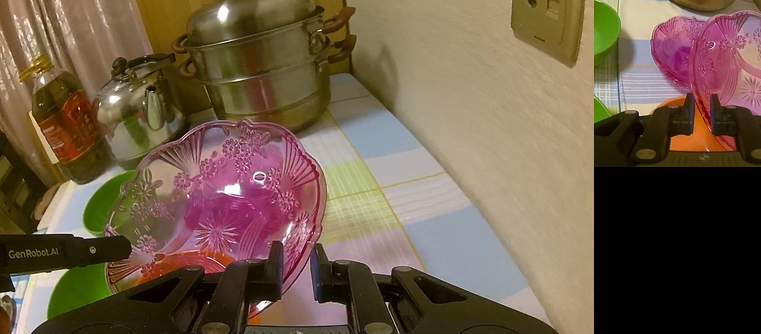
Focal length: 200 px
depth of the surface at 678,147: 294 millimetres.
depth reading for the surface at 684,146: 296 millimetres.
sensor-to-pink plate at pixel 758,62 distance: 229 millimetres.
